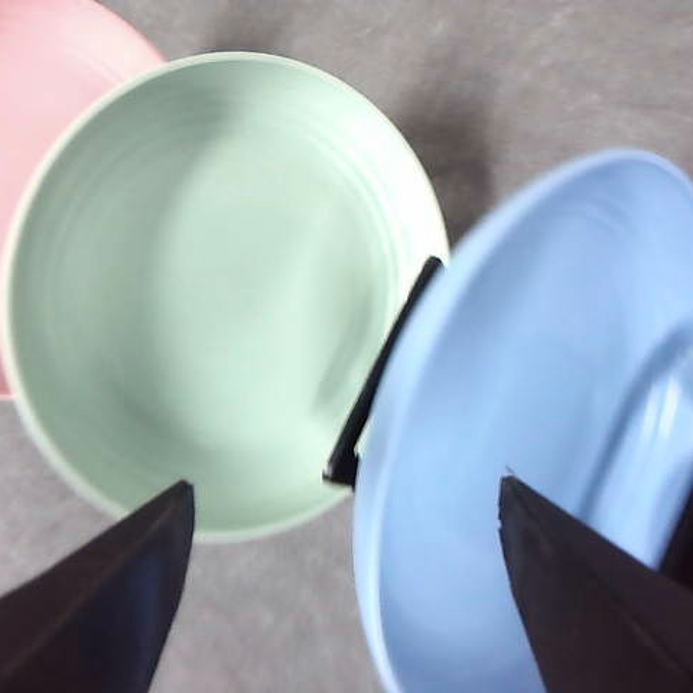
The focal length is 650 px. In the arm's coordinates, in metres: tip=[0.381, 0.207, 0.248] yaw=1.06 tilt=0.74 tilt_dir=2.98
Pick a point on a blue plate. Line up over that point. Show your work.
Blue plate: at (558, 360)
Going straight down, the gripper lands at: (434, 524)
Error right in the picture: about 0.044 m
Error up in the picture: about 0.063 m
Picture right, in the arm's axes = (cos(yaw), sin(yaw)) = (cos(1.06), sin(1.06)) = (0.489, 0.872)
Picture up, in the arm's axes = (-sin(yaw), cos(yaw)) = (-0.872, 0.489)
Move = error right * picture right + error up * picture up = 0.044 * (0.489, 0.872) + 0.063 * (-0.872, 0.489) = (-0.033, 0.069) m
New position = tip + move = (0.381, 0.207) + (-0.033, 0.069) = (0.348, 0.276) m
Distance to move = sqrt((-0.033)^2 + 0.069^2) = 0.076 m
Lined up before moving (within 0.02 m)? 0.076 >= 0.02, so no
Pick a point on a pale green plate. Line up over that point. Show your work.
Pale green plate: at (224, 234)
Going straight down, the gripper lands at: (434, 524)
Error right in the picture: about -0.087 m
Error up in the picture: about 0.121 m
Picture right, in the arm's axes = (cos(yaw), sin(yaw)) = (cos(1.06), sin(1.06)) = (0.489, 0.872)
Picture up, in the arm's axes = (-sin(yaw), cos(yaw)) = (-0.872, 0.489)
Move = error right * picture right + error up * picture up = -0.087 * (0.489, 0.872) + 0.121 * (-0.872, 0.489) = (-0.148, -0.017) m
New position = tip + move = (0.381, 0.207) + (-0.148, -0.017) = (0.233, 0.190) m
Distance to move = sqrt((-0.148)^2 + (-0.017)^2) = 0.149 m
Lined up before moving (within 0.02 m)? 0.149 >= 0.02, so no
